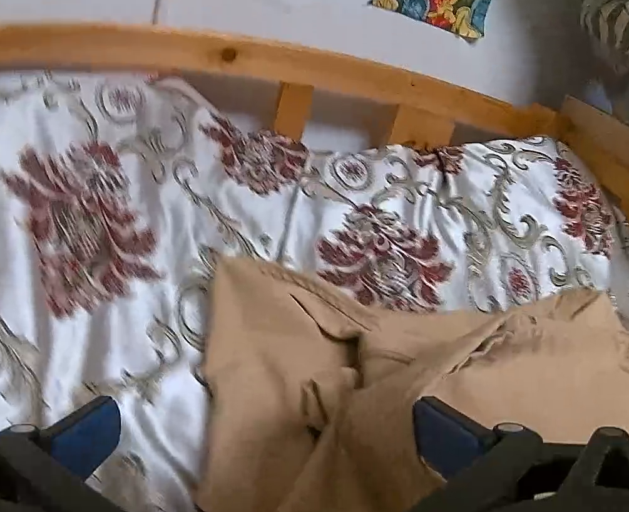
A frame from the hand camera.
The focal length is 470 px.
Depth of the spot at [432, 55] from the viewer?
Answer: The camera is 74.0 cm from the spot at [432, 55].
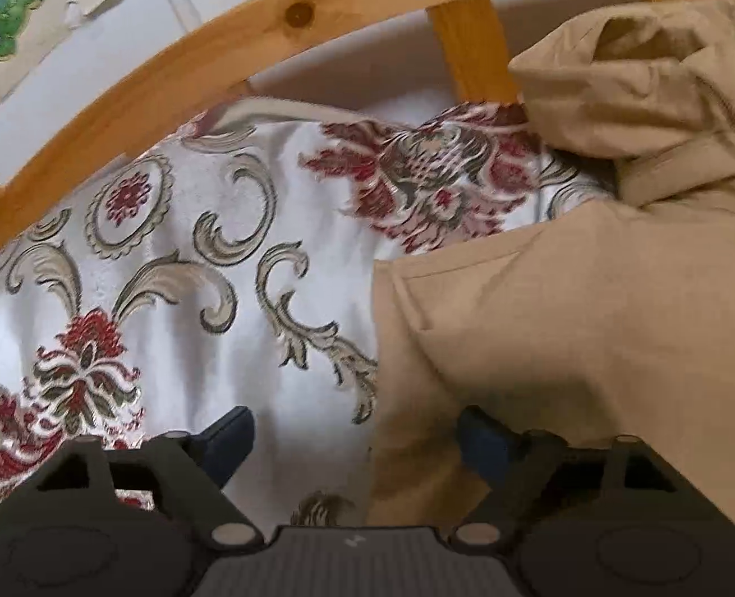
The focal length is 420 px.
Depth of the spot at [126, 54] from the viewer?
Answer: The camera is 30.2 cm from the spot at [126, 54].
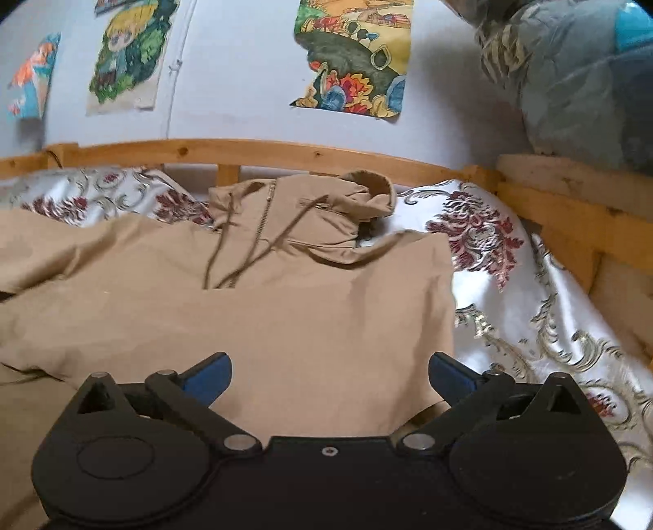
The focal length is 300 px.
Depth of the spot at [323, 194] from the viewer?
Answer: The camera is 38.3 cm from the spot at [323, 194].
